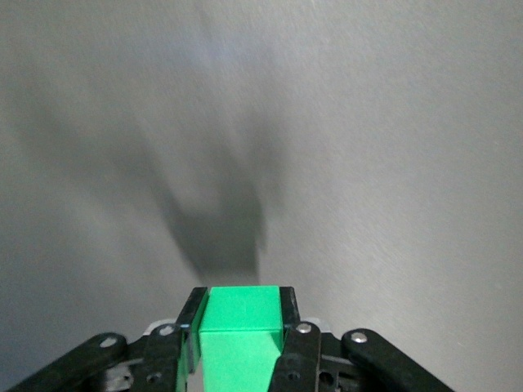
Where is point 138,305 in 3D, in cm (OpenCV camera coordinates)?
(-8.1, 6.8, 20.4)

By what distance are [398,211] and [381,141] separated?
0.140 feet

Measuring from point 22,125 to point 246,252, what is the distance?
0.139 m

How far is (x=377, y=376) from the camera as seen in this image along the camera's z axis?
0.304ft

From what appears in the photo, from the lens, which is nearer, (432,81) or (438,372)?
(432,81)

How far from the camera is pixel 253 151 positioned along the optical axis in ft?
0.560

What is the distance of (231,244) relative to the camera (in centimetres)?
18.9

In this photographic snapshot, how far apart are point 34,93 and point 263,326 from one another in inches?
6.35

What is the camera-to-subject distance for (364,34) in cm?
15.1

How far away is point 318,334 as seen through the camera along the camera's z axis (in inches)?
4.50

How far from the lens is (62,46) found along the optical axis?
0.503ft

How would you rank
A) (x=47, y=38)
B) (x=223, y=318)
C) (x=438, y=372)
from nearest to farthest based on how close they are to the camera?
(x=223, y=318) → (x=47, y=38) → (x=438, y=372)

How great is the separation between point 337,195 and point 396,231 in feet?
0.140

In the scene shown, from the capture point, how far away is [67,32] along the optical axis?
0.151 metres

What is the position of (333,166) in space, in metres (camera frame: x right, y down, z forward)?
(0.038, -0.018, 0.173)

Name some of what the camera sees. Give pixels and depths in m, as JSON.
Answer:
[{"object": "green cube", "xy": [239, 335], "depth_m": 0.125}]

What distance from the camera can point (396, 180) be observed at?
0.577ft

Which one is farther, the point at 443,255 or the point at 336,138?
the point at 443,255
